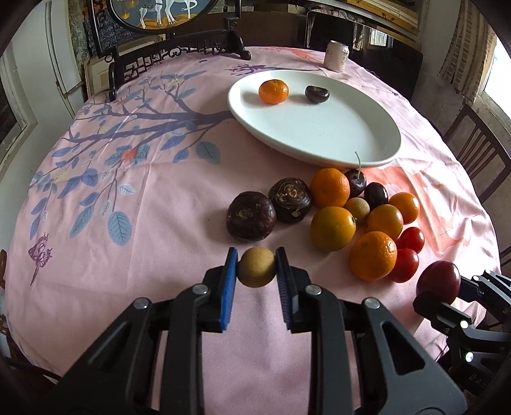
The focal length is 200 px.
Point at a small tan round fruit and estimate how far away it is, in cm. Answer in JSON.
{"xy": [256, 266], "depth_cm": 10.6}
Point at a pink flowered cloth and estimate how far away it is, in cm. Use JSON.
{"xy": [127, 198], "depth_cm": 17.7}
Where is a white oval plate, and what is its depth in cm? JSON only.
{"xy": [338, 127], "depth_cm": 24.8}
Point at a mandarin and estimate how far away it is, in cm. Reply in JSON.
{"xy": [273, 92], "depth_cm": 24.6}
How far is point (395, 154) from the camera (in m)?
0.183
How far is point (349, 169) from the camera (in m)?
0.176
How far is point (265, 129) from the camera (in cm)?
23.1
